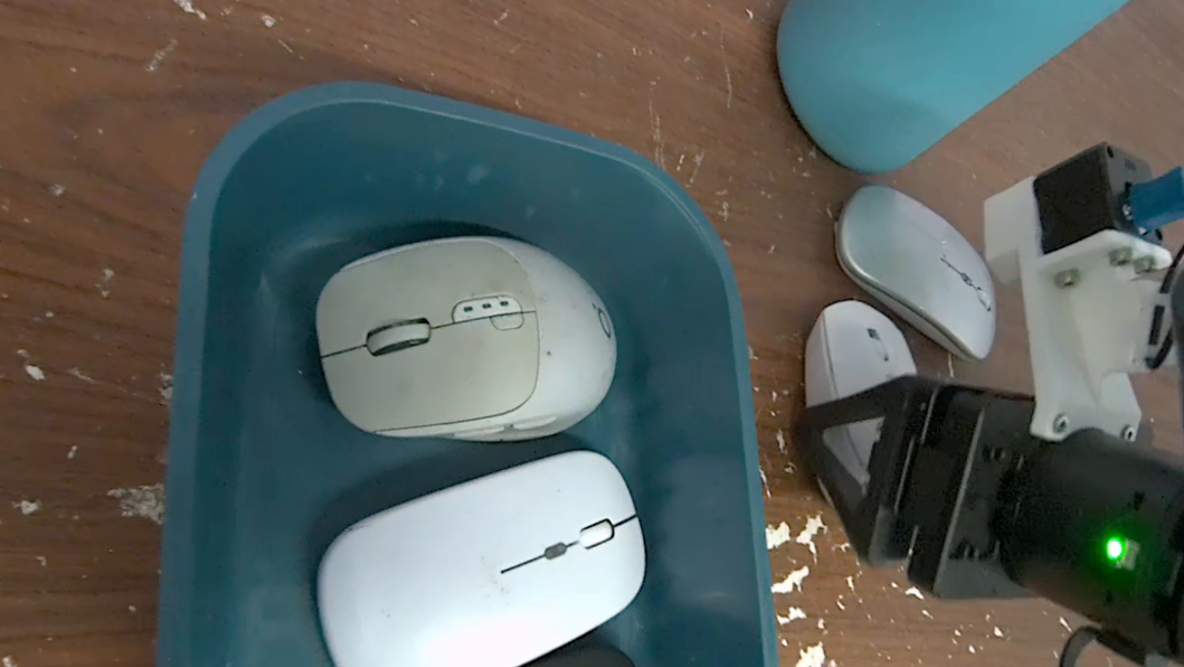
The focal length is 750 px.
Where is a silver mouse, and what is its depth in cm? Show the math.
Pixel: (917, 269)
Endpoints: (842, 208), (995, 323)
Span in pixels = sqrt((995 - 842)**2 + (323 - 208)**2) = 191 px
Real span ~ 10.2 cm
Distance = focal length * real span / span in pixels = 750 * 10.2 / 191 = 40.1 cm
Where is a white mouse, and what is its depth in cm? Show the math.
Pixel: (481, 576)
Endpoints: (323, 635), (638, 524)
Span in pixels = sqrt((638 - 323)**2 + (635 - 524)**2) = 334 px
Real span ~ 10.7 cm
Distance = focal length * real span / span in pixels = 750 * 10.7 / 334 = 24.0 cm
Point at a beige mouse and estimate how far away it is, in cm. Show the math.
Pixel: (457, 338)
Endpoints: (318, 339), (615, 339)
Span in pixels = 615 - 318 = 297 px
Real span ~ 9.6 cm
Distance = focal length * real span / span in pixels = 750 * 9.6 / 297 = 24.2 cm
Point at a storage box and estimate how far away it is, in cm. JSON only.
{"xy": [196, 571], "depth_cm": 16.4}
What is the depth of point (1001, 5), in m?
0.291
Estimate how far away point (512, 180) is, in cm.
24.2
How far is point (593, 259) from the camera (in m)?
0.273
